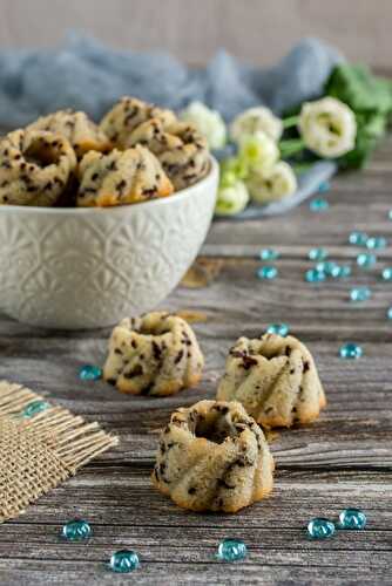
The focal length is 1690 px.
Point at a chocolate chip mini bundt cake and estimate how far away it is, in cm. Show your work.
Pixel: (214, 458)
Endpoints: (160, 447), (272, 470)
Span in pixels = sqrt((272 - 160)^2 + (470 - 447)^2) = 114 px
Physical span ≈ 5.7 cm
Depth = focal length * physical span / span in pixels = 1690 * 5.7 / 114 = 84.5 cm
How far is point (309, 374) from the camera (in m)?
0.919
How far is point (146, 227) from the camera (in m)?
0.994
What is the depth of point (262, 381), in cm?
91.1
